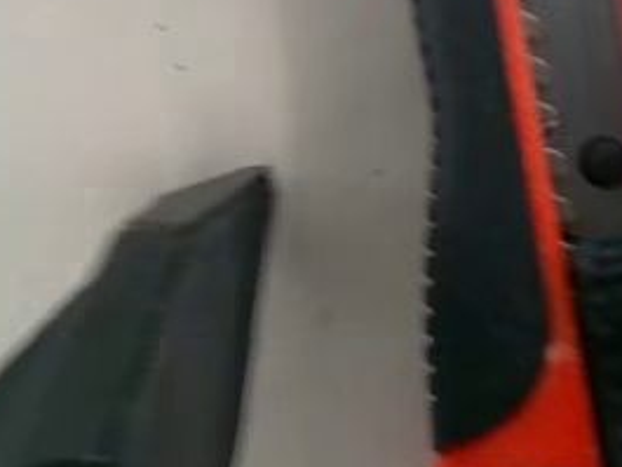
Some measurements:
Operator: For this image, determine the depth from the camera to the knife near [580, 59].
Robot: 86 mm
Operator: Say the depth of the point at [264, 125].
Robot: 105 mm
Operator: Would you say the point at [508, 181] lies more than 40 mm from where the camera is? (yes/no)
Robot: Yes
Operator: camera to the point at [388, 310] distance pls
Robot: 101 mm
